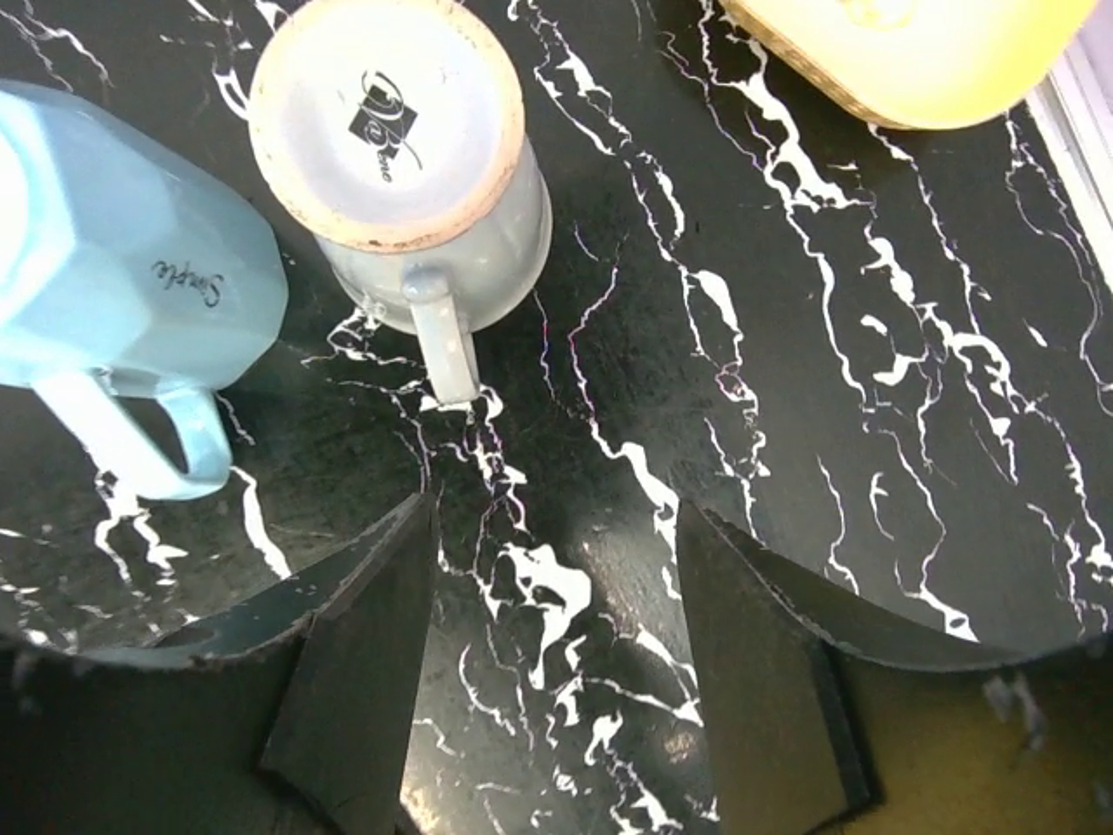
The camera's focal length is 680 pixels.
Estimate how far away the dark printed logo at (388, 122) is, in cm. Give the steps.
Real size ≈ 1.4 cm
Edge pixels: (363, 141), (409, 108)
Size in pixels = √((409 − 363)² + (141 − 108)²) = 57 px
Distance from the camera = focal length × real size / size in pixels = 680 × 1.4 / 57 = 16.7 cm
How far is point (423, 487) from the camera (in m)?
0.261
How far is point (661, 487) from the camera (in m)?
0.267
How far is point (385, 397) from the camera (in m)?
0.260
